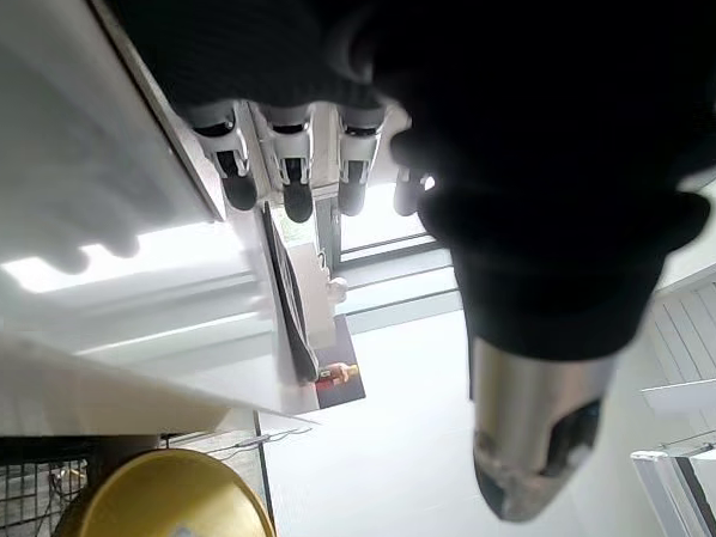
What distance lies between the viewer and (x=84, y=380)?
8.7 centimetres

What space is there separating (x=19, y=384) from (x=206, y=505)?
332 millimetres

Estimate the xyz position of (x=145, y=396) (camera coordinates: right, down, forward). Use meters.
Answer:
(-0.066, 0.040, 0.114)

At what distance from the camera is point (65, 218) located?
87 mm

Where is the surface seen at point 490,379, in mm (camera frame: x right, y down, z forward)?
(25, 21, 69)

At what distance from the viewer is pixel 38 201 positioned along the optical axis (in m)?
0.080

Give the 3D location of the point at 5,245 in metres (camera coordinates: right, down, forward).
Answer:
(-0.064, -0.004, 0.067)

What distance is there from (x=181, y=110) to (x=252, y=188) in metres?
0.071

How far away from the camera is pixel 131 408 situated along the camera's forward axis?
0.391ft

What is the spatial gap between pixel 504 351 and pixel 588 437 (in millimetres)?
27

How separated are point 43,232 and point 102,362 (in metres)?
0.031

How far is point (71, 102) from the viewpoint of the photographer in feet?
0.337

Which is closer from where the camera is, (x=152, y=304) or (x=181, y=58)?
(x=181, y=58)

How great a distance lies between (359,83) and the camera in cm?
7.5

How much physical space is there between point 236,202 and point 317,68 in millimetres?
104

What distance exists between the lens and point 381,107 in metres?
0.101

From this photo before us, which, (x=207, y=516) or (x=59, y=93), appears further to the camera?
(x=207, y=516)

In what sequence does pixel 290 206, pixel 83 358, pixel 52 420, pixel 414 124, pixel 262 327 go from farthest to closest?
pixel 262 327 > pixel 290 206 > pixel 52 420 > pixel 83 358 > pixel 414 124

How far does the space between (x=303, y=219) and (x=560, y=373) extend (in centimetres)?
14.4

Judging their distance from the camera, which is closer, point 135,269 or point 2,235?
point 2,235

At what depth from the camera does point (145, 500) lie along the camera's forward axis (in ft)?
0.968

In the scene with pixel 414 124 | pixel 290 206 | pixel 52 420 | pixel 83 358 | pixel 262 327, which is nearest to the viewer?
pixel 414 124

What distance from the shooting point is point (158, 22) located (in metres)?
0.069
